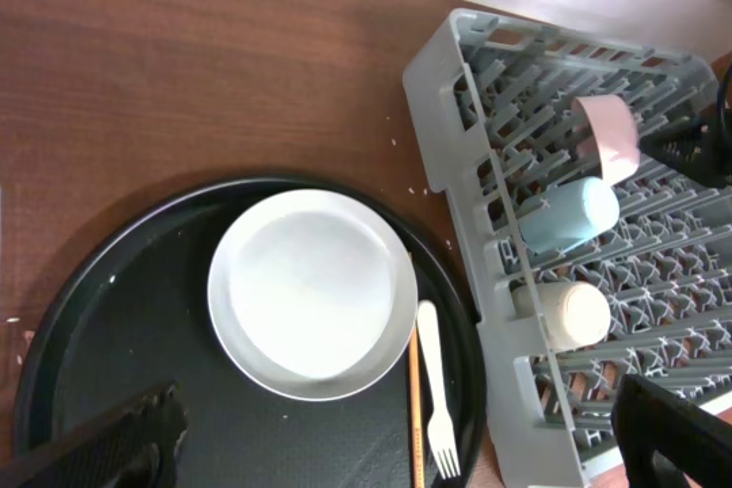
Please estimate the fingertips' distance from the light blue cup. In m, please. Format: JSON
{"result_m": 0.40}

